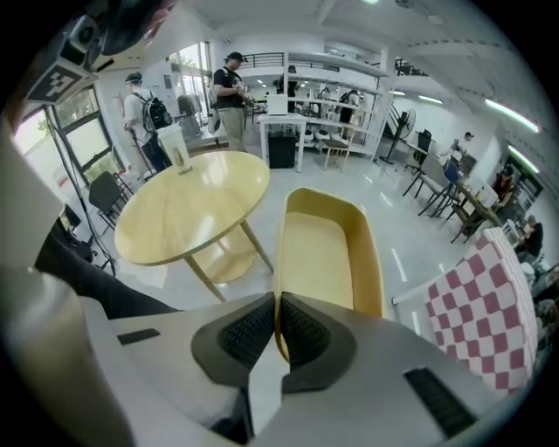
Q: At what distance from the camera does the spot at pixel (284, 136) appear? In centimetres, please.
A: Approximately 163 cm.
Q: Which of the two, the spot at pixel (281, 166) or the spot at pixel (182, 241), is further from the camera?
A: The spot at pixel (281, 166) is more distant.
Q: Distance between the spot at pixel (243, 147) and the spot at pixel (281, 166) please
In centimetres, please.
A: approx 73 cm
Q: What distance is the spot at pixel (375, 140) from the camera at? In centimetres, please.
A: Depth: 232 cm.
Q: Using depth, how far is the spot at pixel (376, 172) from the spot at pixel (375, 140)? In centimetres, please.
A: It comes to 105 cm.
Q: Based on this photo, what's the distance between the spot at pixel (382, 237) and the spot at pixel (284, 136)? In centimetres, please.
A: ~175 cm
